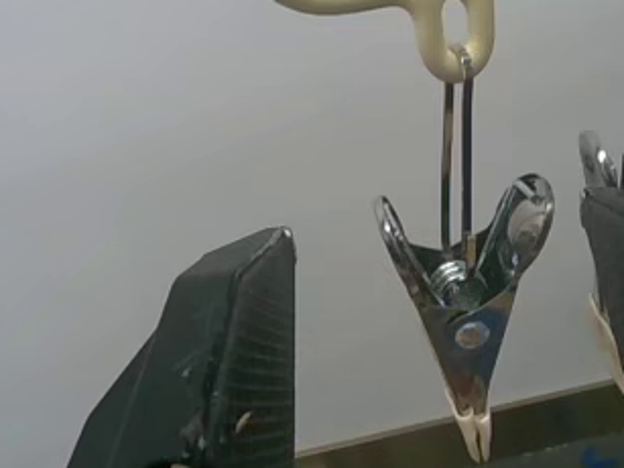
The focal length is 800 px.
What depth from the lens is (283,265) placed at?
0.358ft

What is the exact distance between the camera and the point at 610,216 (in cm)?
9.4

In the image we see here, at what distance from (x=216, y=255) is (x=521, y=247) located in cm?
9.5

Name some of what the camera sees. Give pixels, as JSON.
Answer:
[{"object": "end clip", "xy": [470, 320]}]

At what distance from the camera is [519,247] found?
174mm

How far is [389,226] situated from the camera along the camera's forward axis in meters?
0.200

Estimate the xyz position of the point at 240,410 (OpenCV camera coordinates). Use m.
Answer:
(-0.006, 0.016, 0.074)

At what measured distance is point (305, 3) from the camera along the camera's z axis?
0.410ft

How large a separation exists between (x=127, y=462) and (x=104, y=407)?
10mm

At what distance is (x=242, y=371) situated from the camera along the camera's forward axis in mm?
77

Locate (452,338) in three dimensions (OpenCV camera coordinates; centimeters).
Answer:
(3.3, 2.4, 18.8)

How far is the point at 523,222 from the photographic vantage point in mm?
169

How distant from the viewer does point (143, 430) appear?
69mm
